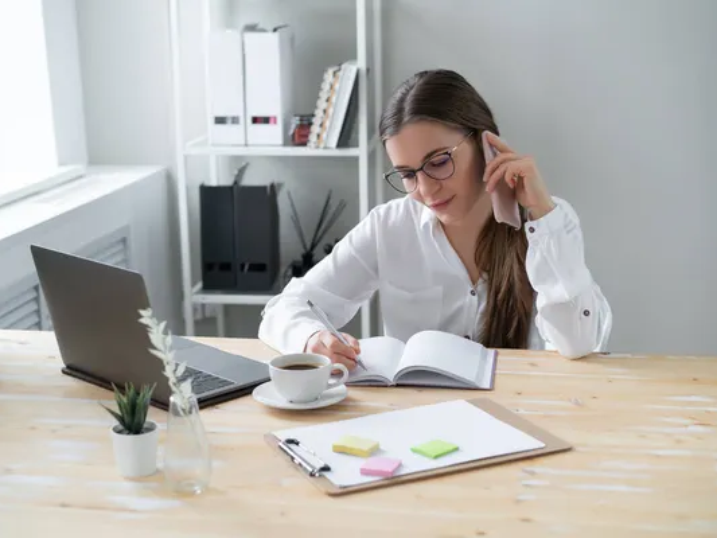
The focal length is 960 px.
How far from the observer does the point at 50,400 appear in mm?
1483

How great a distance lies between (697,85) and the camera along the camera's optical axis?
307cm

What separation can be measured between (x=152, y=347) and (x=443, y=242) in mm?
852

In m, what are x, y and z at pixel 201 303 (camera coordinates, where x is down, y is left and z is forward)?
(0.11, 0.52, 3.17)

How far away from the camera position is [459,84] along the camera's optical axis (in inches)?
75.0

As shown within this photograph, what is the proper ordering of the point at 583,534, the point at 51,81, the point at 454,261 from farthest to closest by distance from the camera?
the point at 51,81 → the point at 454,261 → the point at 583,534

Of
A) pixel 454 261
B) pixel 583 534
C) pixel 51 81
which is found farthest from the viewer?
pixel 51 81

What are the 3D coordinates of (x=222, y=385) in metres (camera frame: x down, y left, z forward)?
(0.18, 0.21, 1.52)

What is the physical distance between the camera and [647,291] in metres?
3.23

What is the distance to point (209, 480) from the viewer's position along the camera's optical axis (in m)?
1.18

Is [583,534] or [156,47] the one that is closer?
[583,534]

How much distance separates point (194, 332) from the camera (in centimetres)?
329

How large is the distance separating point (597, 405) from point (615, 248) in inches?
73.0

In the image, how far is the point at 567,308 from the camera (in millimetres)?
1731

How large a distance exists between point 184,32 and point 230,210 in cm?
65

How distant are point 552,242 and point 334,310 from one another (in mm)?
518

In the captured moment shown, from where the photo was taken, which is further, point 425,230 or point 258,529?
point 425,230

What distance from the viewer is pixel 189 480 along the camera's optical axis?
1164 millimetres

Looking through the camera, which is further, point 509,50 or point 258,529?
point 509,50

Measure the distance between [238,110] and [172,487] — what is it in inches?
75.7

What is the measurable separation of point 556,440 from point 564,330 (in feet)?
1.37

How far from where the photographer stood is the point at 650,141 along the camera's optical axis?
3117mm

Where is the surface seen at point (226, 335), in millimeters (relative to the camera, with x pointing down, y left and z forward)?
(235, 465, 3393)
